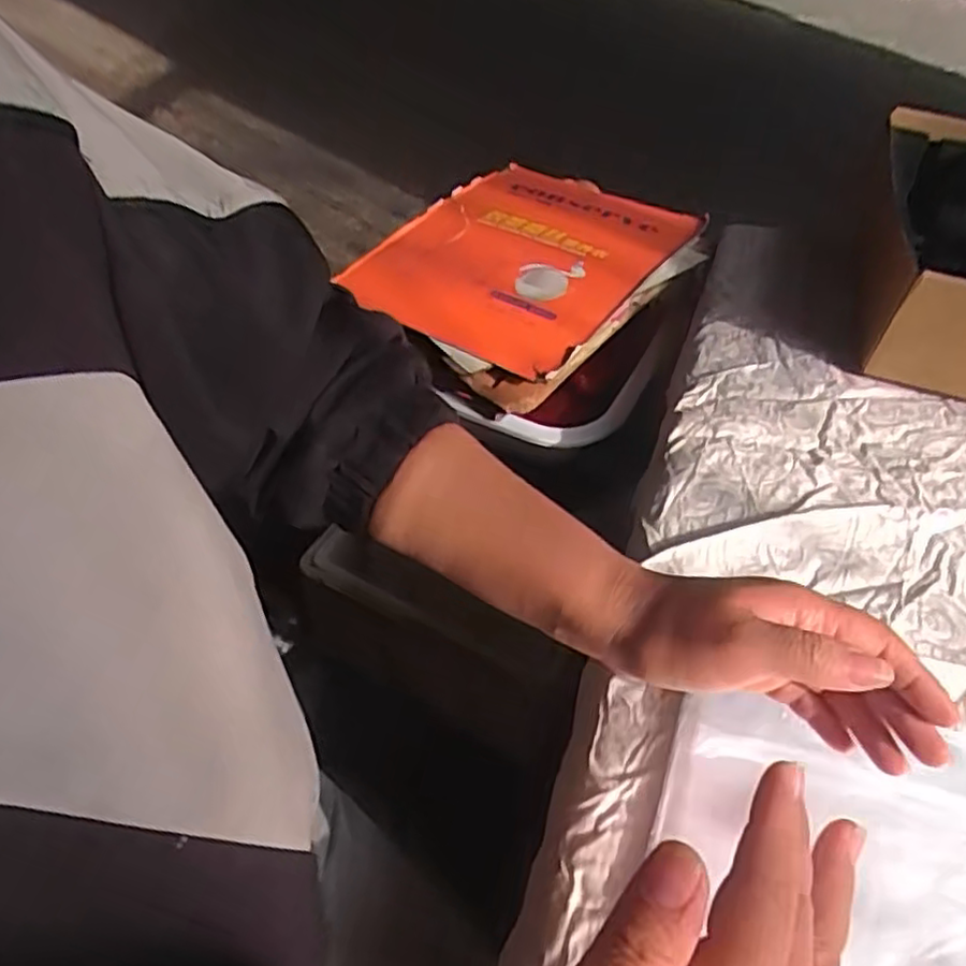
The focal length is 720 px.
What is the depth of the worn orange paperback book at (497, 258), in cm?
69.8
